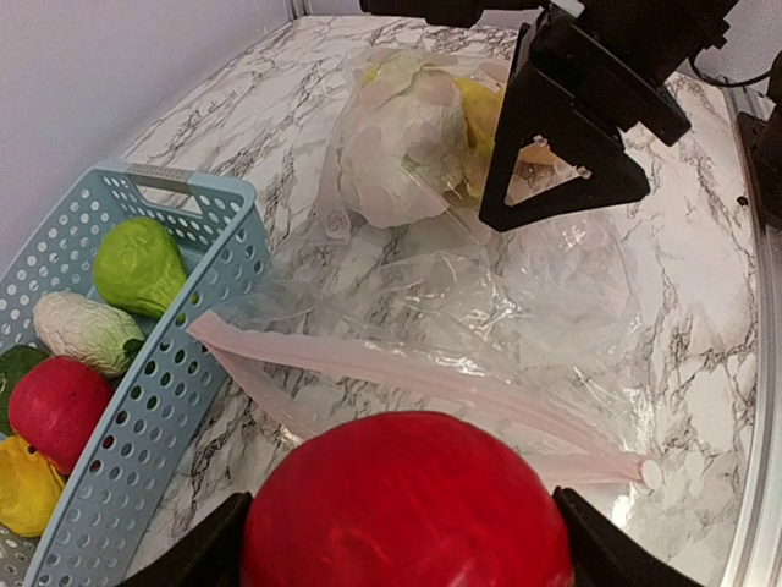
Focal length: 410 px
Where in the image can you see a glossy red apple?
409,502
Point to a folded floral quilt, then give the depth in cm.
I don't see any folded floral quilt in this image.
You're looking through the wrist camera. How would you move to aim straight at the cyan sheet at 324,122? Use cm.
I'd need a view that shows the cyan sheet, and this one doesn't.
